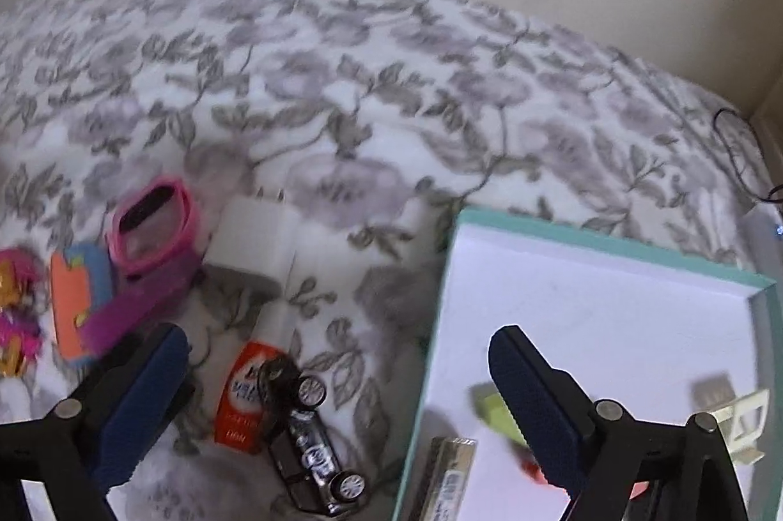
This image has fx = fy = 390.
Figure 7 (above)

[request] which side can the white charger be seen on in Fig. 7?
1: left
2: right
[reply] 1
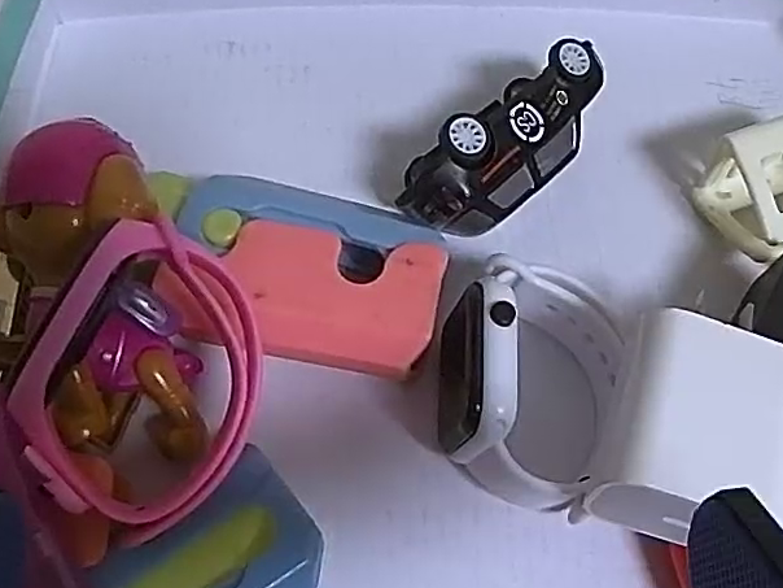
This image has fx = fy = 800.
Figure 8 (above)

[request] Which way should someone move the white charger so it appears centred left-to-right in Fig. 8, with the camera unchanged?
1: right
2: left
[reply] 2
